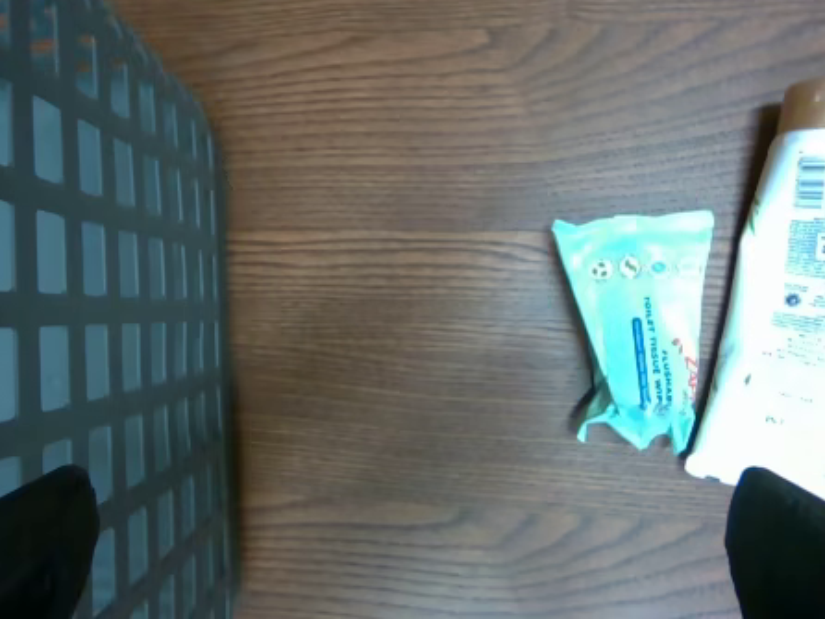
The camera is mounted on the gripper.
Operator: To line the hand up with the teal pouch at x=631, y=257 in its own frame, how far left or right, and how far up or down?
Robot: 12.1 centimetres right, 5.2 centimetres down
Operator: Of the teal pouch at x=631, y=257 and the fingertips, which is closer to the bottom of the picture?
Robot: the fingertips
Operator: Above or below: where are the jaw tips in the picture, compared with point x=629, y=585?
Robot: above
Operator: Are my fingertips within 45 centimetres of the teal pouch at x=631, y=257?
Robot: yes
